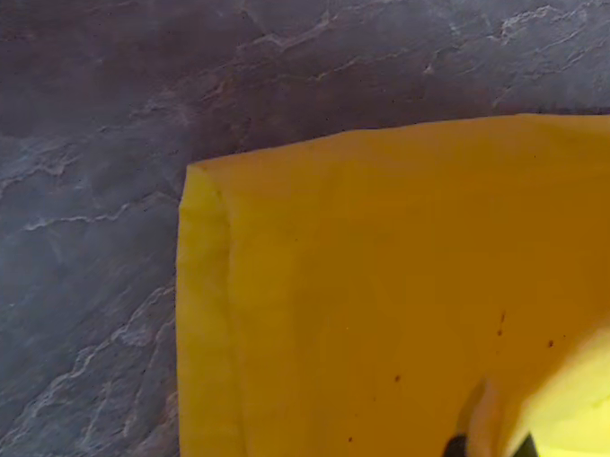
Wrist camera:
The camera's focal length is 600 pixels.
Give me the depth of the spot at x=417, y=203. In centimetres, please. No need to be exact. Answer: 28
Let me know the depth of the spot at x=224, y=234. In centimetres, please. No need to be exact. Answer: 27
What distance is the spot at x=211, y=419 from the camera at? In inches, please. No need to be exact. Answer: 11
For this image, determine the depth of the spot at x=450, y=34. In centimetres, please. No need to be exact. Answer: 30
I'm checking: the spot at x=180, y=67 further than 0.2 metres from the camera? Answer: yes
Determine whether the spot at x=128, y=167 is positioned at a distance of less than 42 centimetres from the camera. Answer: yes
